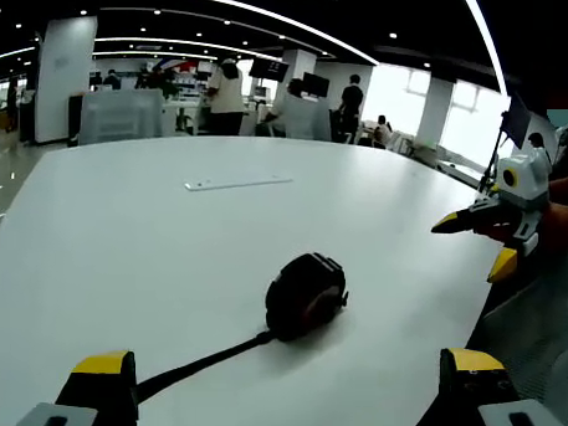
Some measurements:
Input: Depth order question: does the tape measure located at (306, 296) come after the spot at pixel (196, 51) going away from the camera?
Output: no
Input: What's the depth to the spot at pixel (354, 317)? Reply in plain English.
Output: In this image, the depth of the spot at pixel (354, 317) is roughly 0.31 metres.
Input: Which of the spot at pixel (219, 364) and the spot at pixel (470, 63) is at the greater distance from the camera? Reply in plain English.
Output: Of the spot at pixel (219, 364) and the spot at pixel (470, 63), the one sitting further away is the spot at pixel (470, 63).
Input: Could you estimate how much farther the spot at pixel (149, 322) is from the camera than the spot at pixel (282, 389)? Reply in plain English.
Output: The depth gap between the spot at pixel (282, 389) and the farther spot at pixel (149, 322) is 0.04 metres.
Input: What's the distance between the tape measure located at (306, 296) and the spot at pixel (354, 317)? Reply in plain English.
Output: The actual distance between the tape measure located at (306, 296) and the spot at pixel (354, 317) is close to 0.11 metres.
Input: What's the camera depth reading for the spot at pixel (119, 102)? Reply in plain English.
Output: From the lens, the spot at pixel (119, 102) is about 1.06 metres away.
